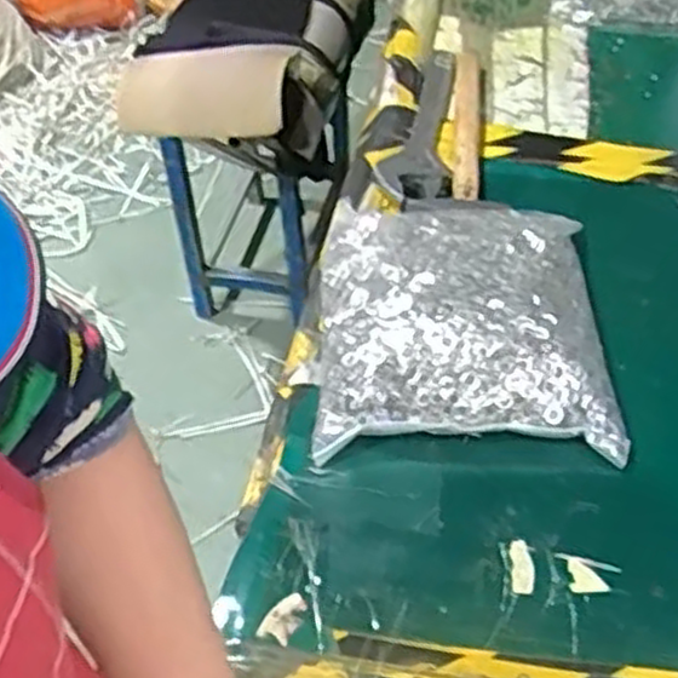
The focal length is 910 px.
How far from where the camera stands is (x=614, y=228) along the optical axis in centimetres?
87.6

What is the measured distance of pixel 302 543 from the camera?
63.3cm

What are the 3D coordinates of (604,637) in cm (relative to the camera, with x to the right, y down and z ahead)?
(17.7, 19.9, 58.1)

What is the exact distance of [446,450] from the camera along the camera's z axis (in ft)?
2.264

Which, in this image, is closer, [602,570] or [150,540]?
[150,540]

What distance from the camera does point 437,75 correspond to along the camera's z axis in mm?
1053

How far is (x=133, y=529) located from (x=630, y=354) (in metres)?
0.493

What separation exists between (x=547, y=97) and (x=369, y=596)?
63.8 cm

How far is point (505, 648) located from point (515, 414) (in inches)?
6.94

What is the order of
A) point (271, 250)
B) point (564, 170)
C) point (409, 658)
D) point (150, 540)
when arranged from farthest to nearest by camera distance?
point (271, 250) > point (564, 170) > point (409, 658) > point (150, 540)

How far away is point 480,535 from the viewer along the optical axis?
63.6cm

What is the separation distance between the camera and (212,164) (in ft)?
6.661

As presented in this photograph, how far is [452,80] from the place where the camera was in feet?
3.400

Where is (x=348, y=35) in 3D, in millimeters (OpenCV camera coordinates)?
(17, -494, 1530)

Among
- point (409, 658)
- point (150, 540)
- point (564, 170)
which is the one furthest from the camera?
point (564, 170)

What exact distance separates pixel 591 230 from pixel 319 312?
0.287 m

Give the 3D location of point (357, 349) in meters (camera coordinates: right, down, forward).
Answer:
(0.015, 0.009, 0.700)

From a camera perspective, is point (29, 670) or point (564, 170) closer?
point (29, 670)

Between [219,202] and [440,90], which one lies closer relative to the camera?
[440,90]

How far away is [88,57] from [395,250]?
1.750 metres

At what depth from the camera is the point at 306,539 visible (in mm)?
635

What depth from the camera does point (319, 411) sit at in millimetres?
697

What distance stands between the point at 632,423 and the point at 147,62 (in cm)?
98.1
